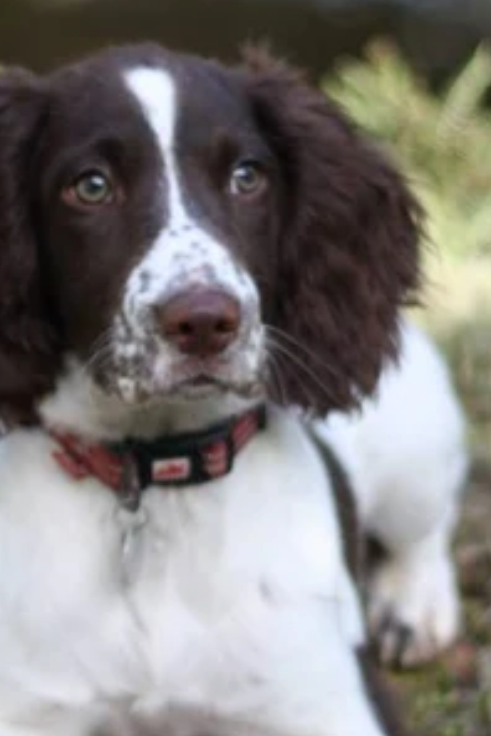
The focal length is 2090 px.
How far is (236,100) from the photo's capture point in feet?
10.6

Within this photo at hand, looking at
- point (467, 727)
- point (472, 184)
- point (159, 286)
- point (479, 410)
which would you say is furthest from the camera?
point (472, 184)

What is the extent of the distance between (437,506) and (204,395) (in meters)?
1.33

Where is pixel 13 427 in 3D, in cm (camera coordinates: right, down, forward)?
(-36, 9, 325)

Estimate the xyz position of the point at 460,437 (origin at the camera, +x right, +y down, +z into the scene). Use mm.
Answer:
(443, 144, 4341)

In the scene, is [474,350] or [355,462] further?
[474,350]

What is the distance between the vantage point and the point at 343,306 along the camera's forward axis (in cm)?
335

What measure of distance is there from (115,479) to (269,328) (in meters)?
0.34

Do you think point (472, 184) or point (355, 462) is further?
point (472, 184)

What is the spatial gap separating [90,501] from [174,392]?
41 centimetres

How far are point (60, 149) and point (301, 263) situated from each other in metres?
0.44

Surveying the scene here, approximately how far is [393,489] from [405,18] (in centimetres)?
1015

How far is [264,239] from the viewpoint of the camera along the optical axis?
321 centimetres

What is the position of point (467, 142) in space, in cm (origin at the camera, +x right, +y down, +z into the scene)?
(72, -73, 684)

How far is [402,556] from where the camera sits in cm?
415

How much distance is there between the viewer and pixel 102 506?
323cm

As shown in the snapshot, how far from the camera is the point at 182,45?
12561 mm

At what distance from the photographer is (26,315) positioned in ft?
10.5

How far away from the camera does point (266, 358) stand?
306cm

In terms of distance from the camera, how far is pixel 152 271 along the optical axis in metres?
2.89

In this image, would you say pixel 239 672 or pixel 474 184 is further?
pixel 474 184

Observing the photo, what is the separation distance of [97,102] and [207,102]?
16cm

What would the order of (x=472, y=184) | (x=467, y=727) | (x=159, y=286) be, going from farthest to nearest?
1. (x=472, y=184)
2. (x=467, y=727)
3. (x=159, y=286)
